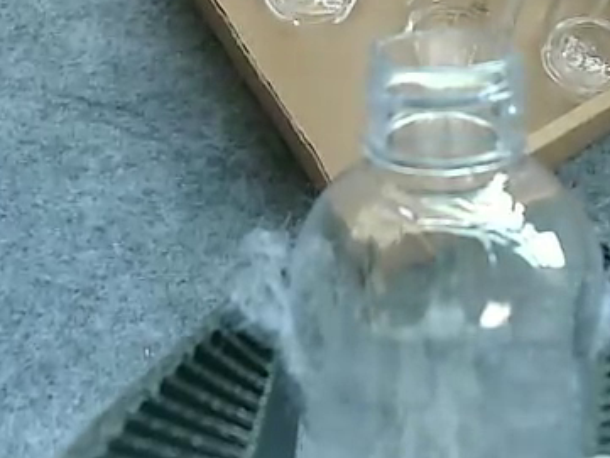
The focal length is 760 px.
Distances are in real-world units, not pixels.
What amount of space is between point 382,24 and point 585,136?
89 mm

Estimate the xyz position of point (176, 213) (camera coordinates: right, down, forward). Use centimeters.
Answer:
(-4.2, -0.5, 25.7)

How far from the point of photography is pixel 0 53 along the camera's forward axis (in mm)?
284

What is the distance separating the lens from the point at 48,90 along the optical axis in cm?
27.7

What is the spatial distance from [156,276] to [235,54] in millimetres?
78

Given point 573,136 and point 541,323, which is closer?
point 541,323

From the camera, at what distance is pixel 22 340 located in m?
0.243

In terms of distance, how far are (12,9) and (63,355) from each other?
0.135 m

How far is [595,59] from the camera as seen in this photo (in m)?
0.244

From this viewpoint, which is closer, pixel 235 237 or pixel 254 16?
pixel 235 237

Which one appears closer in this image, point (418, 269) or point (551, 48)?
point (418, 269)

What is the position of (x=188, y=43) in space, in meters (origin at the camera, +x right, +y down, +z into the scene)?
(-0.043, -0.069, 0.283)

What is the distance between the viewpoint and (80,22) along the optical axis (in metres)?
0.288

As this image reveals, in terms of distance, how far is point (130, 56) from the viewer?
282 millimetres

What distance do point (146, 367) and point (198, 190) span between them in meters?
0.059

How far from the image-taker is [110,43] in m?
0.284

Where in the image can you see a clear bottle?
[438,264]

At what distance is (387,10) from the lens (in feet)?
0.932
